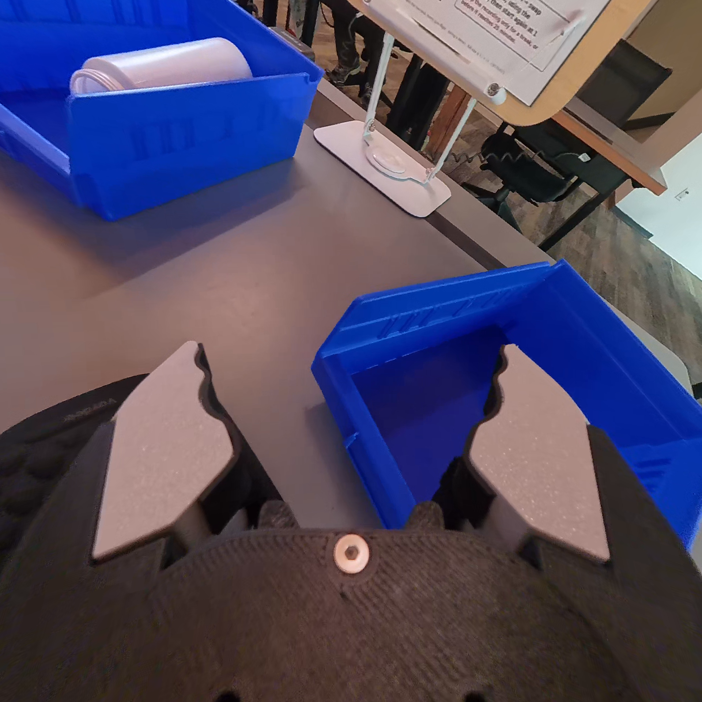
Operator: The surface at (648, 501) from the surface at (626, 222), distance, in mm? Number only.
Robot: 4996
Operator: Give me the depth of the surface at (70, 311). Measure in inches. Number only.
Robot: 8.4
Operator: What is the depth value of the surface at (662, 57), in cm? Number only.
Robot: 401.0
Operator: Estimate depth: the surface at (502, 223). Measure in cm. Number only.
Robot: 56.2
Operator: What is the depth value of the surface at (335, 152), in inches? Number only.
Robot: 18.0
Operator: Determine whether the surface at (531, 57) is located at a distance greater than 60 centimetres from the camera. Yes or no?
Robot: No
